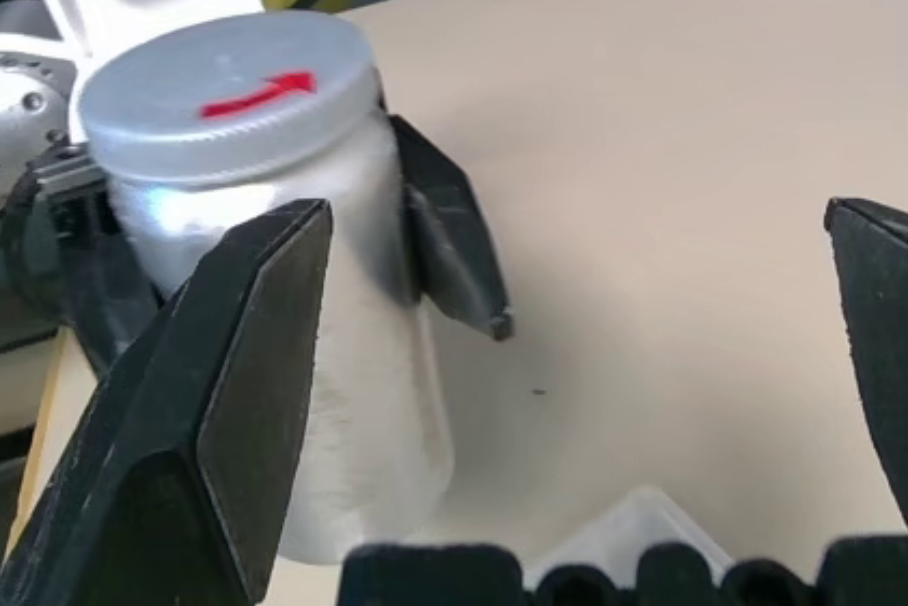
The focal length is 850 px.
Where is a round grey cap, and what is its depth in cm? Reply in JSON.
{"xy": [225, 100], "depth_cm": 14.5}
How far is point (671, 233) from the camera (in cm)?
40.6
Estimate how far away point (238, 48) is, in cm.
16.3
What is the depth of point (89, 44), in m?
0.215
